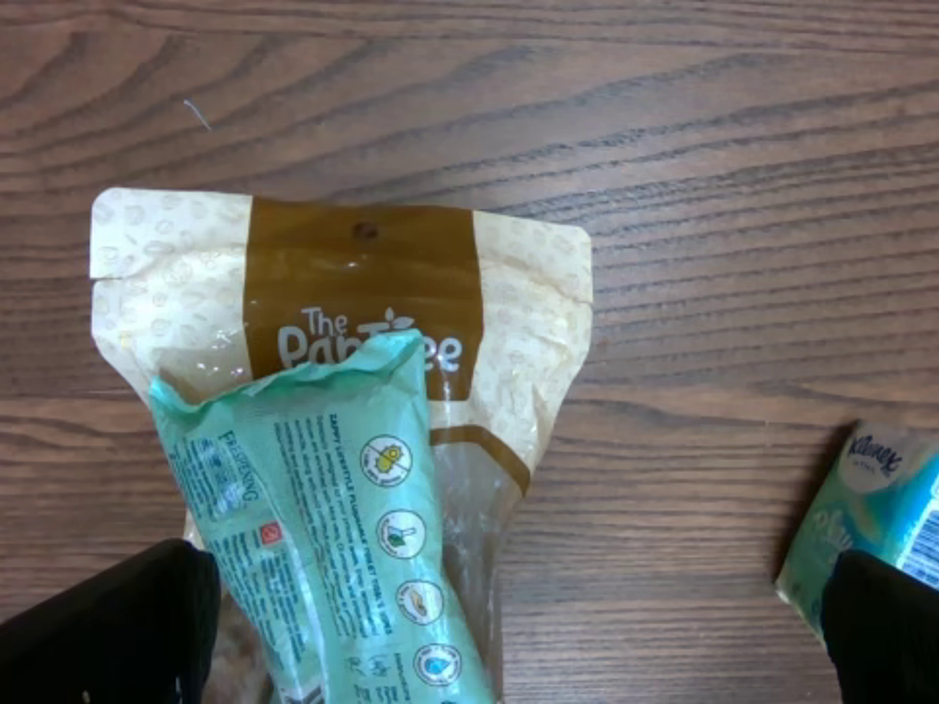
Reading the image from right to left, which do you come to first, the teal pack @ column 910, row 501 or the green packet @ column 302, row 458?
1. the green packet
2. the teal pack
2. the teal pack
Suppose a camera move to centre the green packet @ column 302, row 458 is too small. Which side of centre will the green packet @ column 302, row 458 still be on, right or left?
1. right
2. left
2. left
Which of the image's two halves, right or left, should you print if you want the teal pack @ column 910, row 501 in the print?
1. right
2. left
1. right
